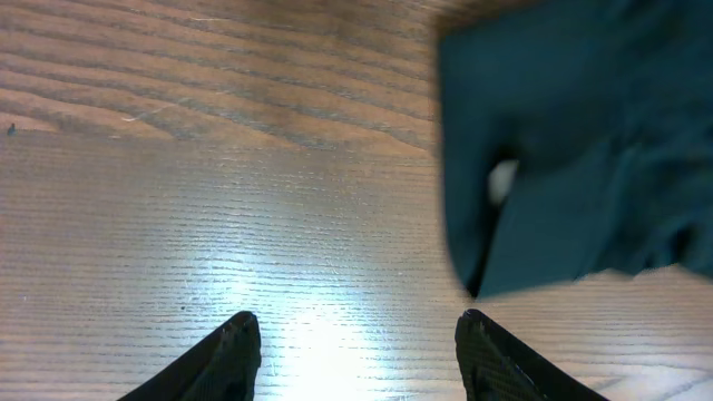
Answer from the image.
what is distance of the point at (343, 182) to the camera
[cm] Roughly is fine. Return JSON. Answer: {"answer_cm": 24}
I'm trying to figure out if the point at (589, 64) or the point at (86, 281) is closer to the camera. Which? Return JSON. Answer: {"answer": "point at (86, 281)"}
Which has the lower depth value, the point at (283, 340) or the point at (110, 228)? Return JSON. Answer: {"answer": "point at (110, 228)"}
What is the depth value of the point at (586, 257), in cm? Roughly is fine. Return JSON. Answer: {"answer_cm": 28}
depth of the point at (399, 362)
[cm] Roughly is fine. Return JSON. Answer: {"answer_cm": 27}
